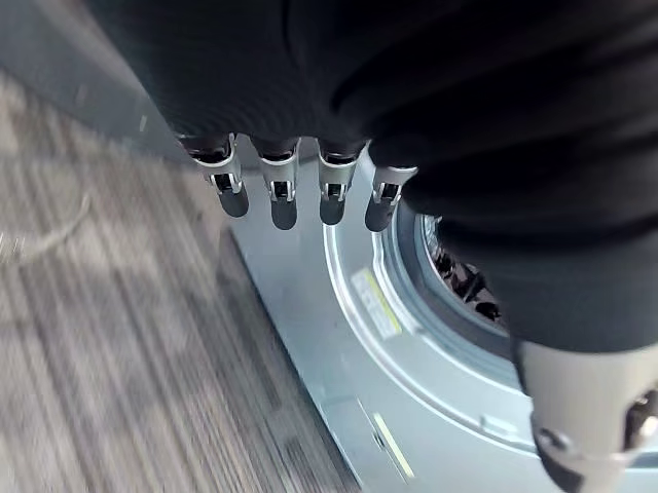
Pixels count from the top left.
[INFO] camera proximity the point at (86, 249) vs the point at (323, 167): point at (323, 167)
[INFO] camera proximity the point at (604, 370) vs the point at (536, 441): point at (604, 370)
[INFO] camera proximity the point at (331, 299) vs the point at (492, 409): point at (492, 409)
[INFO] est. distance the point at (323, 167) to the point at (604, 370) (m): 0.122
